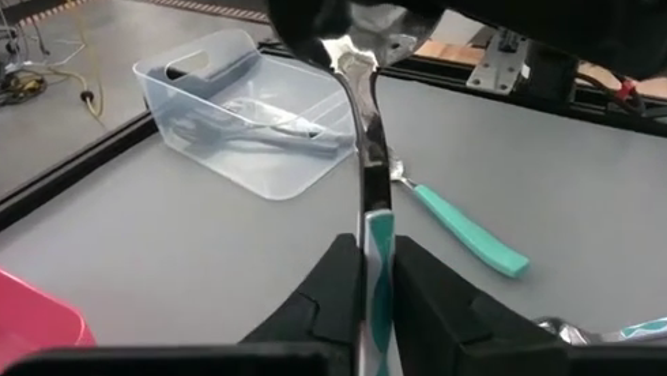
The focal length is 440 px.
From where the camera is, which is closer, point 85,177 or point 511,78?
point 85,177

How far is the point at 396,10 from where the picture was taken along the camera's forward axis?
102 mm

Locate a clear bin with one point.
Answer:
(241, 112)

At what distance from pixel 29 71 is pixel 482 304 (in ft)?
10.60

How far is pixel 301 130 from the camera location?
44.8 cm

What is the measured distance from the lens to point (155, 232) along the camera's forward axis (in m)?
0.35

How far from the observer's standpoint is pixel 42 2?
362.4 cm

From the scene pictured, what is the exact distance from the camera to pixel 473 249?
0.33 m

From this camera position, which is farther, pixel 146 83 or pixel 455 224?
pixel 146 83

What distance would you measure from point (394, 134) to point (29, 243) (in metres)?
0.33

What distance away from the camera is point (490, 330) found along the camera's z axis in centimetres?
6.2

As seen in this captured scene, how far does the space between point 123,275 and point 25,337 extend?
68mm

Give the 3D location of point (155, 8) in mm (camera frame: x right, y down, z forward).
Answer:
(-1471, -1484, 3601)

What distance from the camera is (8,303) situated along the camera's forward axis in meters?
0.25

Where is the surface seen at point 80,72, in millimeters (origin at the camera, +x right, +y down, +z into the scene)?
(-1550, -707, 2675)

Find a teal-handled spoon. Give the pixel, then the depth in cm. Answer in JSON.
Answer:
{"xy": [460, 224], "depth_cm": 34.0}

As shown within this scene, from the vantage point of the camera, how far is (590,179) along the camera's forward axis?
391 mm

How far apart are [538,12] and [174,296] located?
285 millimetres

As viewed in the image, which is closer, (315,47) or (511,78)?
(315,47)
